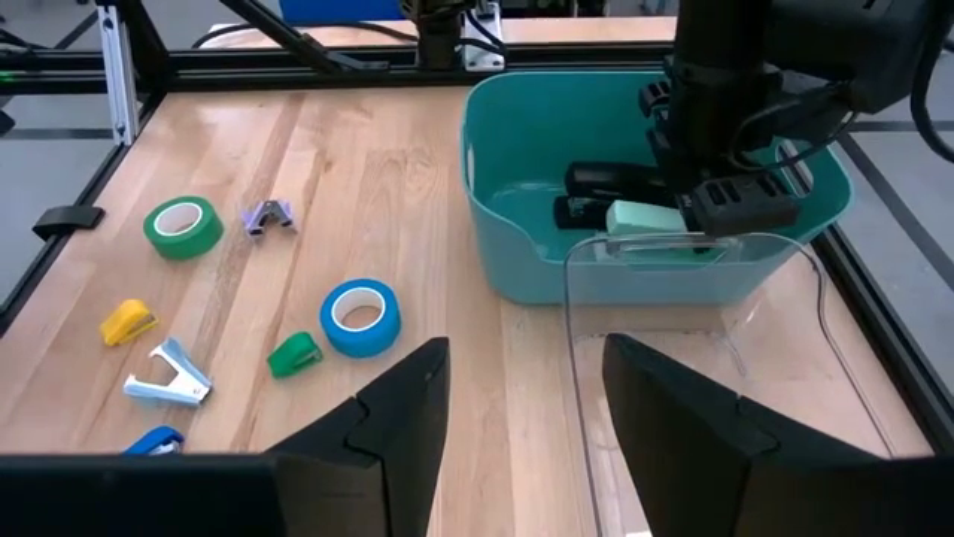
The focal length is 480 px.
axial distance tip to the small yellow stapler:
10.0 in
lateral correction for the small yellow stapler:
left
